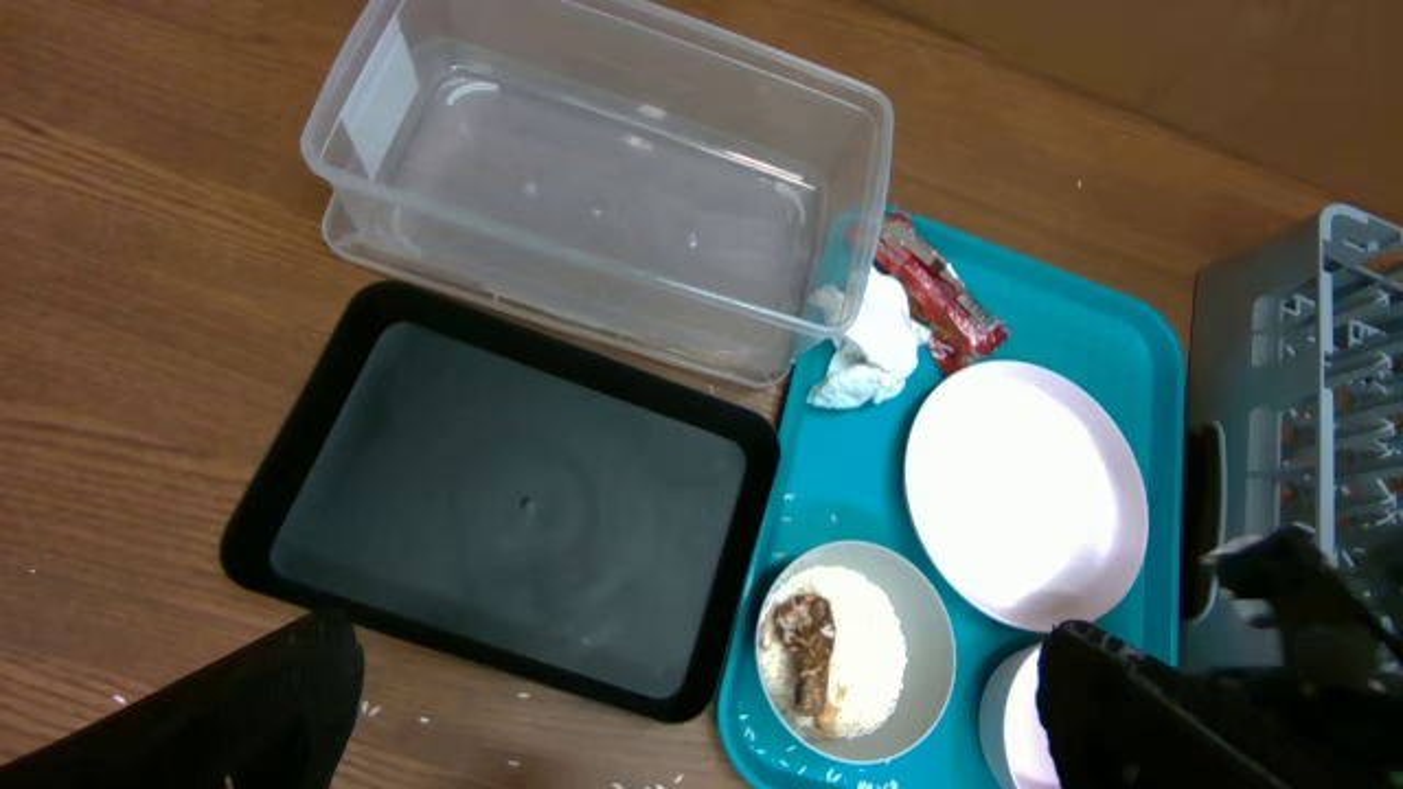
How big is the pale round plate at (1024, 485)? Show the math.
True span ≈ 18.8 cm
Edges: (954, 375), (1098, 616)
Span in pixels = √((1098 − 954)² + (616 − 375)²) = 281 px
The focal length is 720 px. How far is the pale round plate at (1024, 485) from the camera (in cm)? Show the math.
Distance = focal length × true span / span in pixels = 720 × 18.8 / 281 = 48.2 cm
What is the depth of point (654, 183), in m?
0.516
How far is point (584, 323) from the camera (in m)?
0.467
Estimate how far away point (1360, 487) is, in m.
0.505
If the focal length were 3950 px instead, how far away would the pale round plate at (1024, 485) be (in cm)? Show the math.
Distance = focal length × true span / span in pixels = 3950 × 18.8 / 281 = 264.3 cm
